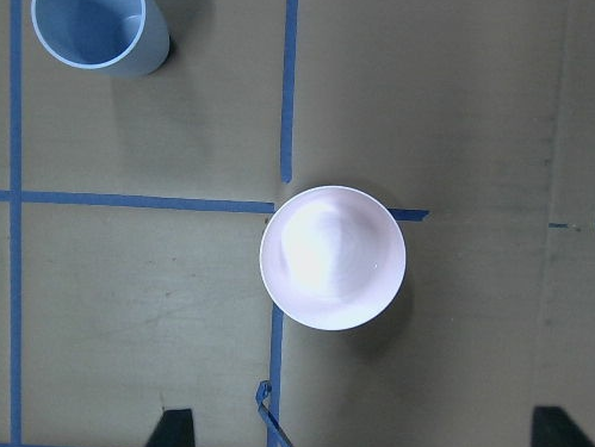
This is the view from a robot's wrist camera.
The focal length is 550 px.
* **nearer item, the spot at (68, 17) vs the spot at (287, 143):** spot at (68, 17)
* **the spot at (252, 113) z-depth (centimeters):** 48.4
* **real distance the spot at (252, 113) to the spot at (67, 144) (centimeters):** 16.6
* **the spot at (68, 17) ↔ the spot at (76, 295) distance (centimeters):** 24.1
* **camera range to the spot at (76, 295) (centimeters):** 51.3
